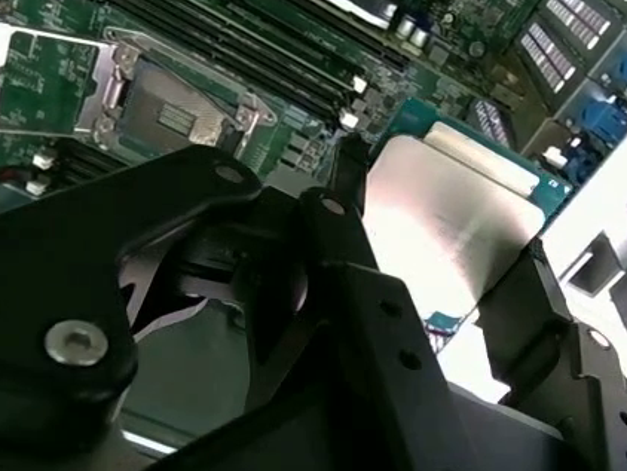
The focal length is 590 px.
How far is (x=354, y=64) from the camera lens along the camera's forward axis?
32.4 centimetres

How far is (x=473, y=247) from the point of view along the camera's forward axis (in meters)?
0.14

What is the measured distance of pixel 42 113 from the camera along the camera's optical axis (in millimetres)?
365

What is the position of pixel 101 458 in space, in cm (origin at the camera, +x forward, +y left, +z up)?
(6.8, 2.4, -2.5)

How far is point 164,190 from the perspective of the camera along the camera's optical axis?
0.10 m

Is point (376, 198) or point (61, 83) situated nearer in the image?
point (376, 198)

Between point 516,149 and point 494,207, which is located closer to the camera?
point 494,207

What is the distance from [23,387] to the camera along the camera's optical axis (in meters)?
0.06

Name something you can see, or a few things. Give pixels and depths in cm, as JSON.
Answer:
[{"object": "cpu", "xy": [450, 211], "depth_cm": 14.2}]

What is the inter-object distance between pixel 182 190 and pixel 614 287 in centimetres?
38.4

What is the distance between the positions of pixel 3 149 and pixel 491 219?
0.34 meters

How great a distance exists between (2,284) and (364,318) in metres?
0.04

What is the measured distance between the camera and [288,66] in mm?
329

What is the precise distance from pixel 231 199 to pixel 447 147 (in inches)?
2.38

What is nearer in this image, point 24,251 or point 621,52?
point 24,251

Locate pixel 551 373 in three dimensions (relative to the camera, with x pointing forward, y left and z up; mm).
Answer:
(110, -47, -27)

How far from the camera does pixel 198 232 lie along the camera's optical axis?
10.4 centimetres

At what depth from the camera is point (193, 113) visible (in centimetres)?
35.0
